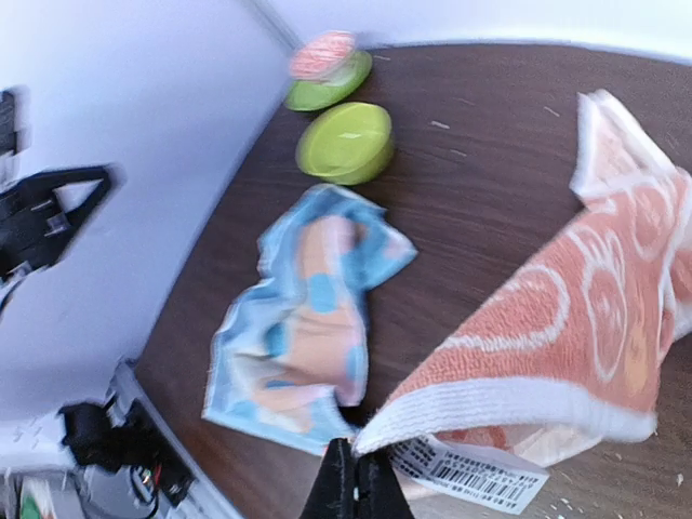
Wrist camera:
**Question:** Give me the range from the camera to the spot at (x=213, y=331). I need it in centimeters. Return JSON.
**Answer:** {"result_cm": 48.4}

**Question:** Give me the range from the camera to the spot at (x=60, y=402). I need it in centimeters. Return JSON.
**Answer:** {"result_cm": 48.0}

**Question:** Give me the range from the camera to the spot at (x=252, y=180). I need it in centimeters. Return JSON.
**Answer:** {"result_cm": 58.4}

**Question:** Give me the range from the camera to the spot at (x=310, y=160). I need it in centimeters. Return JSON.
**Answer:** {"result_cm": 44.9}

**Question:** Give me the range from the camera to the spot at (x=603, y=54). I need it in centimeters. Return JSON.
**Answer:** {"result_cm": 34.3}

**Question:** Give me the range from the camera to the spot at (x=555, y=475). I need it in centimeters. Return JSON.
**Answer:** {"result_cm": 22.4}

